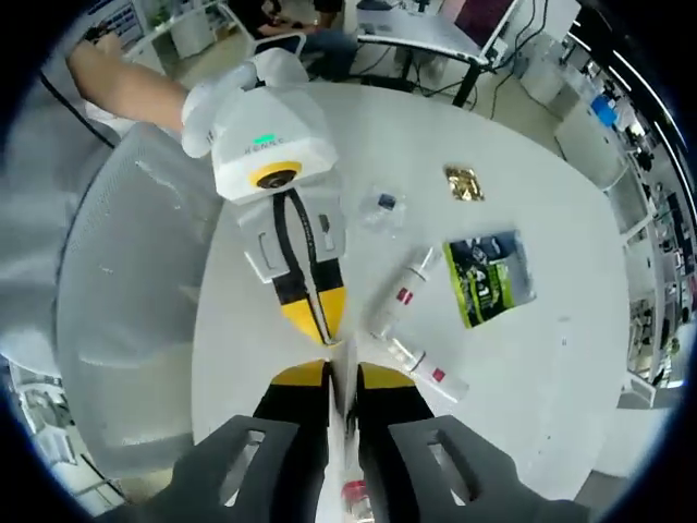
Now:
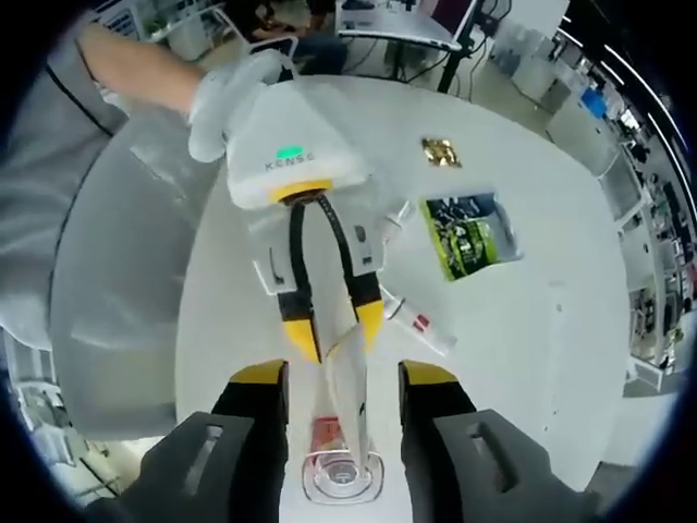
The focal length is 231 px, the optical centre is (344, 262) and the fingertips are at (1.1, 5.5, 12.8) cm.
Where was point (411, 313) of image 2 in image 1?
[430, 366]
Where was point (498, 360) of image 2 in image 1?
[504, 398]
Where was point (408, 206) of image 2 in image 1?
[432, 253]
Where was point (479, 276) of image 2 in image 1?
[495, 321]
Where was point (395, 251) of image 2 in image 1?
[418, 304]
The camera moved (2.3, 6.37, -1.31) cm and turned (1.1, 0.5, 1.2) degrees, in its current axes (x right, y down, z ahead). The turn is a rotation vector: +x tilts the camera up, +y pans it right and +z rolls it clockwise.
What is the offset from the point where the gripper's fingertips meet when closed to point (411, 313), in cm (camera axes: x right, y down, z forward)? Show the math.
Same point in image 1: (430, 366)
Lens distortion: too large to triangulate
Depth by eye ≈ 23.3 cm
Right of the camera ≈ 7.0 cm
Down from the camera ≈ 5.3 cm
From the fingertips = (right, down, depth) - fingertips = (7.0, 5.3, 23.3) - (1.1, 5.5, 12.8) = (5.9, -0.2, 10.5) cm
Between the fingers? no
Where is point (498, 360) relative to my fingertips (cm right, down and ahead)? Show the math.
Same point in image 1: (504, 398)
Lens distortion: too large to triangulate
Depth by eye ≈ 24.5 cm
Right of the camera ≈ 21.1 cm
Down from the camera ≈ 13.4 cm
From the fingertips = (right, down, depth) - fingertips = (21.1, 13.4, 24.5) - (1.1, 5.5, 12.8) = (20.0, 7.9, 11.7) cm
Between the fingers? no
